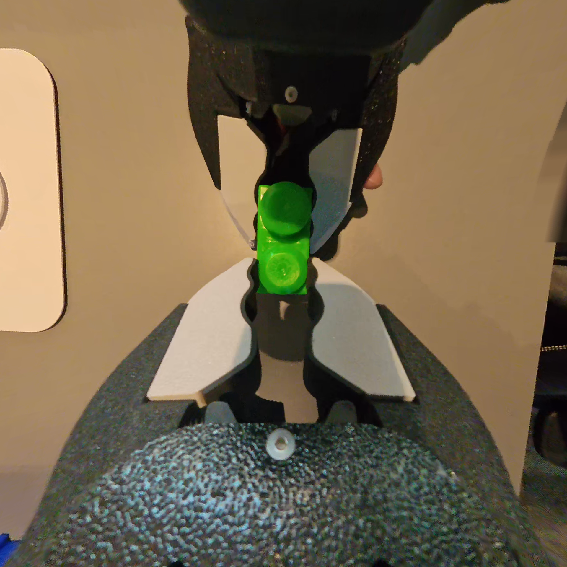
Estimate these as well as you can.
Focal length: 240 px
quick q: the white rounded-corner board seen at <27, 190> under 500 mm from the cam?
Yes
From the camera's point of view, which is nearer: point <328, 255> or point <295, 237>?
point <295, 237>
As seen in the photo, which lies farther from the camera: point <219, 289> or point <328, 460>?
point <219, 289>
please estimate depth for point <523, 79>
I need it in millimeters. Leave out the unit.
182
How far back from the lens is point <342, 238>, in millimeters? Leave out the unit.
197
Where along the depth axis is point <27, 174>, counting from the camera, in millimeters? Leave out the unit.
196
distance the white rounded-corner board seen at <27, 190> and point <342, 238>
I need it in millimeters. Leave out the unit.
263
